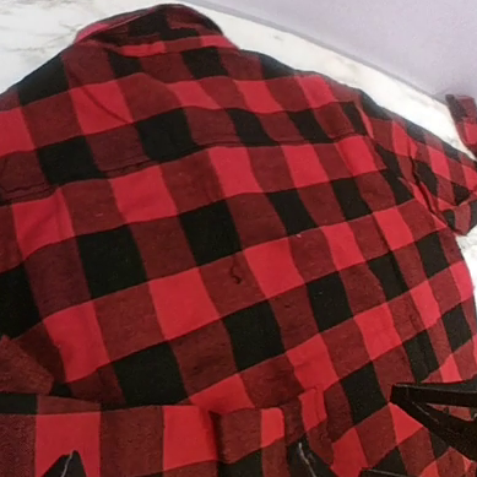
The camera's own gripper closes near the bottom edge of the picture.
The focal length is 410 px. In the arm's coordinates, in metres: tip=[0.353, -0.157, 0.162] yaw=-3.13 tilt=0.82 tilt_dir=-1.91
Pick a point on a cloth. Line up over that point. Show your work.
Cloth: at (174, 263)
Spot straight below the gripper: (107, 431)
Offset right in the image ~ 0.047 m
Offset up in the image ~ 0.107 m
Image right, in the arm's axes = (cos(yaw), sin(yaw)) = (cos(-3.13), sin(-3.13)) = (-1.000, -0.012)
Image up, in the arm's axes = (-sin(yaw), cos(yaw)) = (0.012, -1.000)
Move = offset right * image right + offset up * image up = 0.047 * (-1.000, -0.012) + 0.107 * (0.012, -1.000) = (-0.046, -0.108) m
New position = tip + move = (0.353, -0.157) + (-0.046, -0.108) = (0.307, -0.265) m
Distance to move = sqrt((-0.046)**2 + (-0.108)**2) = 0.117 m
Lined up before the move (within 0.02 m)? 0.117 >= 0.02, so no
